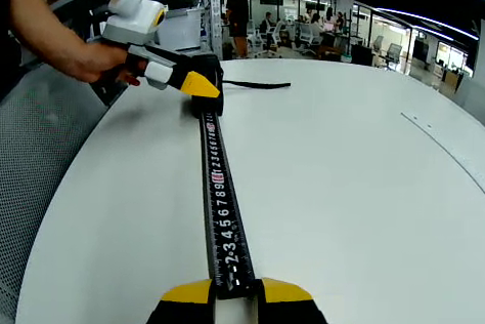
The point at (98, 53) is 12.5 cm above the table.
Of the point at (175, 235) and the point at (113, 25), the point at (175, 235) is lower.
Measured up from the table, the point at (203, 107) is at 1.8 cm.
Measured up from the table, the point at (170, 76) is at 7.1 cm.
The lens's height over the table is 13.4 cm.
